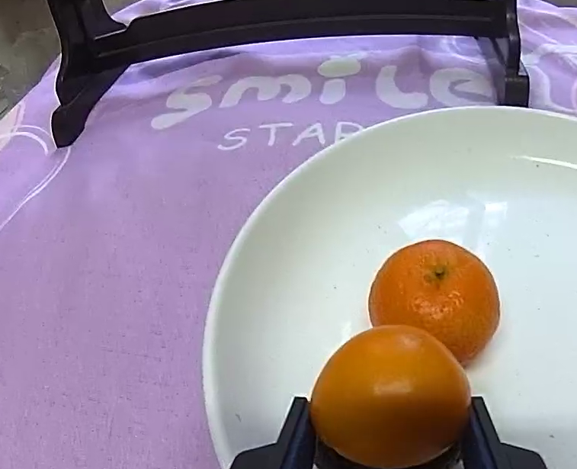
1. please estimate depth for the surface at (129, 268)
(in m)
0.225 m
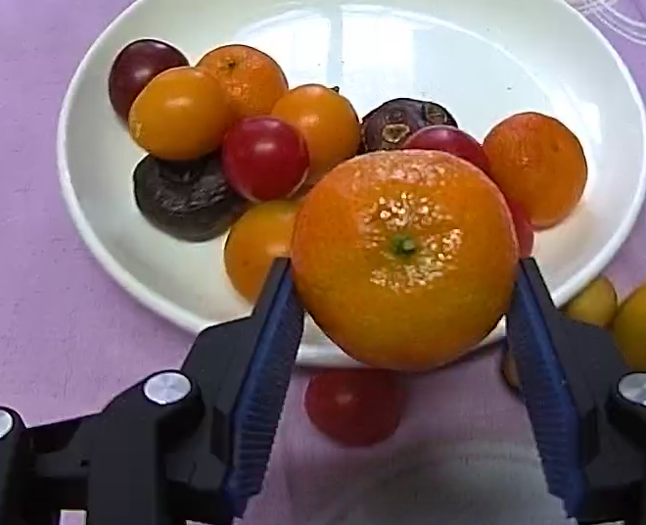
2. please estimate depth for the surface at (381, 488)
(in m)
0.190 m
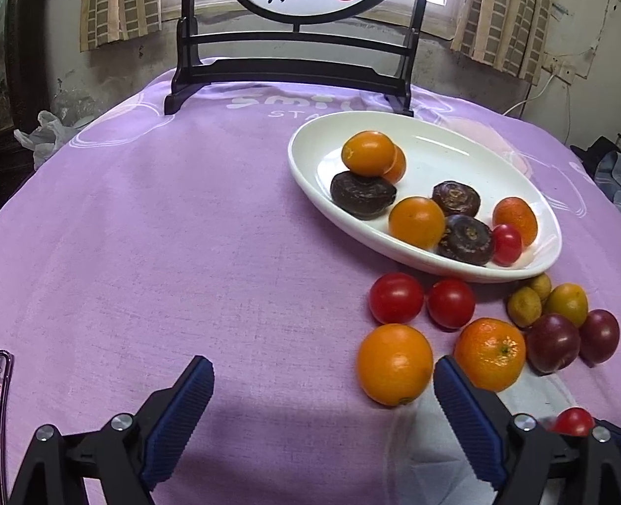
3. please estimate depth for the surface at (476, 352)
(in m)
0.131 m
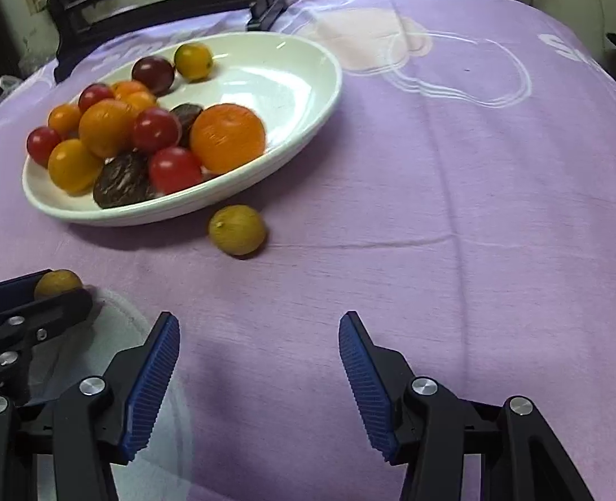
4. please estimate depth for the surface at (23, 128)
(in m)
0.303 m
